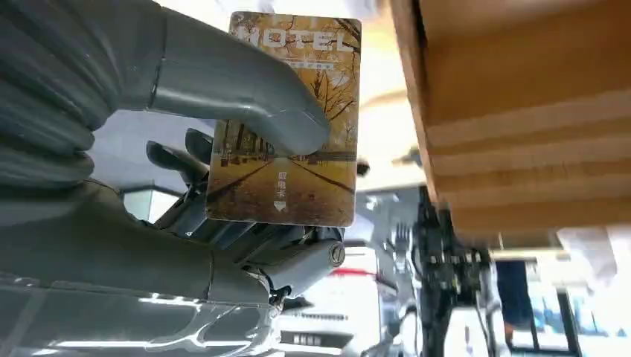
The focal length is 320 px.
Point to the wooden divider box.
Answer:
[521,111]

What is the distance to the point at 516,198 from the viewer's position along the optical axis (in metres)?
0.186

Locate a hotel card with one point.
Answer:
(306,181)

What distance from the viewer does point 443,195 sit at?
188 millimetres

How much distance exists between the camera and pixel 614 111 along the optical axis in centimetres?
13.3

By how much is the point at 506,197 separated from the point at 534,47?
81mm

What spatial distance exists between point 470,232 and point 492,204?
22mm

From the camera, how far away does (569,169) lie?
160mm

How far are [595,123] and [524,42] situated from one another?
4.9 cm

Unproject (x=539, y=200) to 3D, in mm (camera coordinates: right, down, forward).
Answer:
(130, 11, 187)

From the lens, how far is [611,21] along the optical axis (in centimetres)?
13.9

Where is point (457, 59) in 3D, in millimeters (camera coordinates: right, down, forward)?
(72, -62, 163)

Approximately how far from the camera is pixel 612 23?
0.139 meters

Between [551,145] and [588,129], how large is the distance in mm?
15

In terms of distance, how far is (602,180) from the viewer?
0.157m

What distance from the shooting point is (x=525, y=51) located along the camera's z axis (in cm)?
15.0
